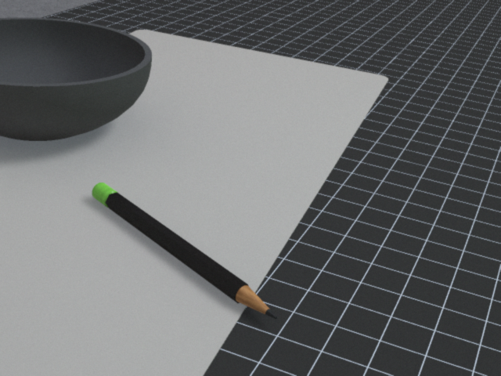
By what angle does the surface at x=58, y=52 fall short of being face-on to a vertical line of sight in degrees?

62 degrees

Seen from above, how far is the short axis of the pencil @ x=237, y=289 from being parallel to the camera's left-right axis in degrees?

45 degrees

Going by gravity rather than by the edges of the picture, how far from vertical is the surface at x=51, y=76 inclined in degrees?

50 degrees

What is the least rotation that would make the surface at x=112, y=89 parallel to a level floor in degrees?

86 degrees

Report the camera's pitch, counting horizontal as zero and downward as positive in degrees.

26 degrees

